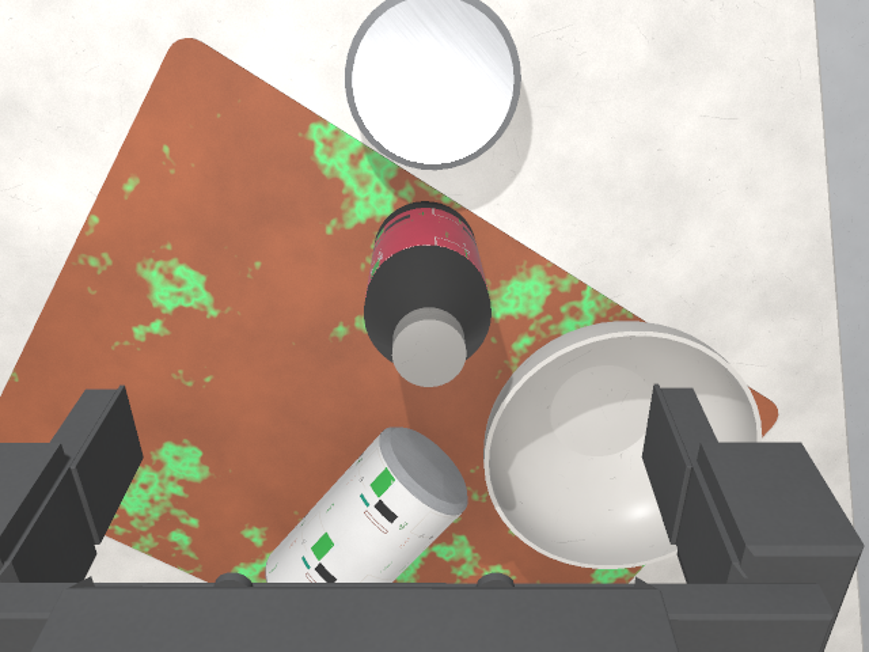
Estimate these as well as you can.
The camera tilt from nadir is 23°.
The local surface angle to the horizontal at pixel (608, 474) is 26°.
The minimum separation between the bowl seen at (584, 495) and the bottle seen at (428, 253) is 4cm.
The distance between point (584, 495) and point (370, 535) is 14cm.
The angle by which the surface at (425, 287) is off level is 59°.
